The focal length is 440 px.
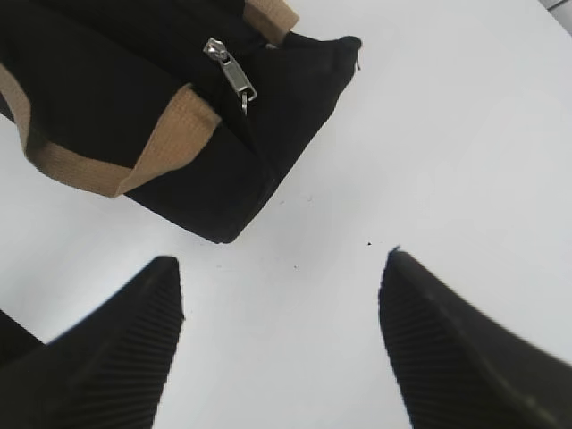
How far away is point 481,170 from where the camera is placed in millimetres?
417

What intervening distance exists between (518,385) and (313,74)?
18.4 cm

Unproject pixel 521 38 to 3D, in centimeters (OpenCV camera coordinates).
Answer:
(22.6, -15.4, 42.8)

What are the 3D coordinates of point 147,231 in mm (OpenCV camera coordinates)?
(-120, 28, 378)

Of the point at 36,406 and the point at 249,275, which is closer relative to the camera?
the point at 36,406

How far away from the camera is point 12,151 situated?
365 mm

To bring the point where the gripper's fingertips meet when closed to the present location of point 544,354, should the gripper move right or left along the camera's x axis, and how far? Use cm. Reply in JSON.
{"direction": "right", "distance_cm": 4.4}

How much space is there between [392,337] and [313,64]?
0.149 metres

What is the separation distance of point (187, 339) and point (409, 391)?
0.310 metres

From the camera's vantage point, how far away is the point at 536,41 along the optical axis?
43.0 cm

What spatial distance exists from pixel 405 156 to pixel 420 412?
333 mm

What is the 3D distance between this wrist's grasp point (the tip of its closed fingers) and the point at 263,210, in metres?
0.270

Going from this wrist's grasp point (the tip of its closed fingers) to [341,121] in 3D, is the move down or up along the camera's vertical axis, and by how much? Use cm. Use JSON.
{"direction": "up", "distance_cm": 9.6}

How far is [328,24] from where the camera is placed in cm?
40.2

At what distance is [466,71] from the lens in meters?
0.418

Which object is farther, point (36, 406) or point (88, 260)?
point (88, 260)

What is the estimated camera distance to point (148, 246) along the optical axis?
378 millimetres

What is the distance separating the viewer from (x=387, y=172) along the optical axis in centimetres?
40.4

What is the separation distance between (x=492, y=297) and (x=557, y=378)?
0.386m

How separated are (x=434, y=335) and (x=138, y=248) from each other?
0.330 metres

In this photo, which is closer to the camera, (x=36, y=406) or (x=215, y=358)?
(x=36, y=406)

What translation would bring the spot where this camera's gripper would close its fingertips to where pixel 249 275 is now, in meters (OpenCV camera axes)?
(-0.033, 0.043, 0.266)

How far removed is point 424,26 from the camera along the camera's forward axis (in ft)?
1.357

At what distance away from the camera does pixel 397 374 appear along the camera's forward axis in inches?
4.36

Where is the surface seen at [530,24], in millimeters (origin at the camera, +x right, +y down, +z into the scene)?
(236, -169, 430)
